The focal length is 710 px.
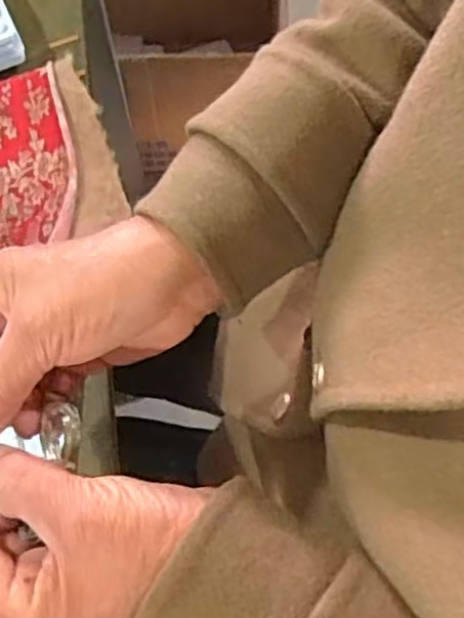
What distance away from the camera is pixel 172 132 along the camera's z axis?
1.083 meters

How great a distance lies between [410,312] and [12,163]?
0.278 metres

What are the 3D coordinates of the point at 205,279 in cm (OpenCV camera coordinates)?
(-1.2, -1.3, 29.8)

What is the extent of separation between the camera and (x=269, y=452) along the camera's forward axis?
41.3 cm

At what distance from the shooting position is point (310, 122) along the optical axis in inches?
11.59

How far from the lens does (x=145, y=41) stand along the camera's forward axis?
1.263 m

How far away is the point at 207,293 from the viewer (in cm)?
30.3

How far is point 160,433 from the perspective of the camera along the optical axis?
64.7cm

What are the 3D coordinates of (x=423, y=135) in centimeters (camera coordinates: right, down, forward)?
(6.7, -6.2, 24.8)

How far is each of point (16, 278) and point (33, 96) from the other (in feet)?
0.635

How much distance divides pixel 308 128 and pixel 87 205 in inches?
6.76

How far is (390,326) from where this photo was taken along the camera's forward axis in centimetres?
26.5

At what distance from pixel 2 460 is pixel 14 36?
291 mm

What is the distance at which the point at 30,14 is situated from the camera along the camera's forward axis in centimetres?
47.4

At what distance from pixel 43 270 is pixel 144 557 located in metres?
0.118

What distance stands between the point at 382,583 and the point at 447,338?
0.316ft

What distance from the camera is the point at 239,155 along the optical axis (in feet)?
0.955

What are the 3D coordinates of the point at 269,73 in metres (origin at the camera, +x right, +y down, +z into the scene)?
(0.016, -0.104, 0.304)
